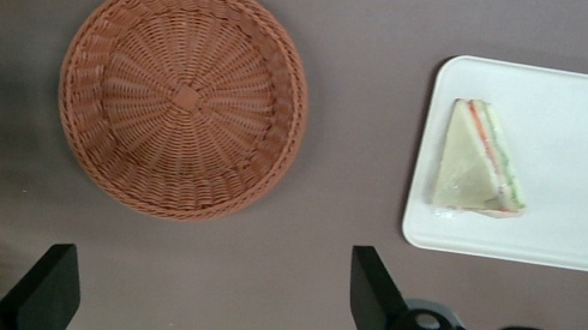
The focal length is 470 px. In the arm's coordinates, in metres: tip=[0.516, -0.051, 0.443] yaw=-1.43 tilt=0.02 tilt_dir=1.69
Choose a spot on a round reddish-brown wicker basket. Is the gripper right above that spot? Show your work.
Round reddish-brown wicker basket: at (184, 99)
Spot straight below the gripper: (246, 89)
Offset right in the image ~ -0.079 m
Offset up in the image ~ -0.012 m
Image right, in the arm's axes = (cos(yaw), sin(yaw)) = (cos(-1.43), sin(-1.43)) = (0.140, -0.990)
Image up, in the arm's axes = (-sin(yaw), cos(yaw)) = (0.990, 0.140)
Move = offset right * image right + offset up * image up = -0.079 * (0.140, -0.990) + (-0.012) * (0.990, 0.140) = (-0.023, 0.077) m
New position = tip + move = (0.516, -0.051) + (-0.023, 0.077) = (0.493, 0.026) m
Length of the move = sqrt((-0.023)**2 + 0.077**2) = 0.080 m
Lined up (within 0.02 m)? 0.080 >= 0.02, so no
